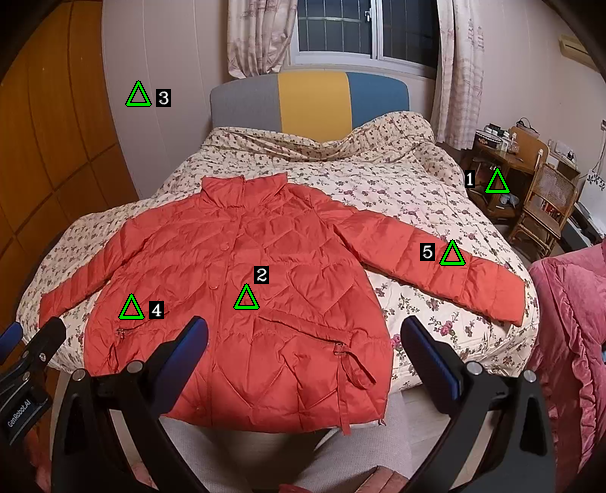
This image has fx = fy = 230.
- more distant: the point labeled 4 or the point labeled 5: the point labeled 5
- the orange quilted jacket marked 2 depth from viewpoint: 32.3 cm
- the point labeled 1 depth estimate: 124.0 cm
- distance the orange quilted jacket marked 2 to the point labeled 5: 40.9 cm
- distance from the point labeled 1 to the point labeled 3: 274.5 cm
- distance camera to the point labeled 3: 109.4 cm
